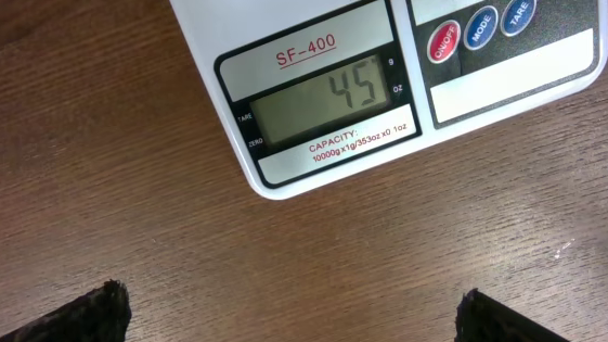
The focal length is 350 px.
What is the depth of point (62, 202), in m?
0.164
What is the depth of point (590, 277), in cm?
17.9
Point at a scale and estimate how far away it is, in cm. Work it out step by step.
Location: (356, 74)
Edge pixels: (209, 93), (570, 93)
Apparent size = 570 - 209 = 361 px
Physical size ≈ 14.6 cm
Depth = focal length · physical size / apparent size = 350 · 14.6 / 361 = 14.2 cm
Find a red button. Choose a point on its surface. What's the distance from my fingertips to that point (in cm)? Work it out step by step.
Where the fingertips would meet: at (296, 308), depth ≈ 9.5 cm
Red button: at (444, 39), depth ≈ 13.3 cm
Ahead = object depth - fingertip depth = 13.3 - 9.5 = 3.8 cm
Right of the fingertips ≈ 5.6 cm
Down from the fingertips ≈ -8.9 cm
Straight-line distance = √(ahead² + right² + down²) = √(3.8² + 5.6² + (-8.9)²) = 11.2 cm
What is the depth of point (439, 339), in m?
0.186
